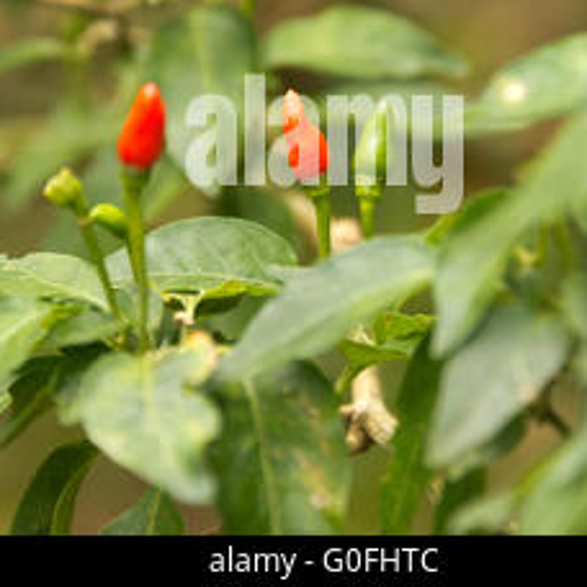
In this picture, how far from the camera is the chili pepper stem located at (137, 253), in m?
0.386

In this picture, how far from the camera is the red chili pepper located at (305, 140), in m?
0.418

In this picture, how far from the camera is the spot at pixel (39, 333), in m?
0.386

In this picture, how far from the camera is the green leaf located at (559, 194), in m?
0.326

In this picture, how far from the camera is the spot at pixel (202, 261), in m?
0.406

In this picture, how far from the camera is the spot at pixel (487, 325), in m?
0.359

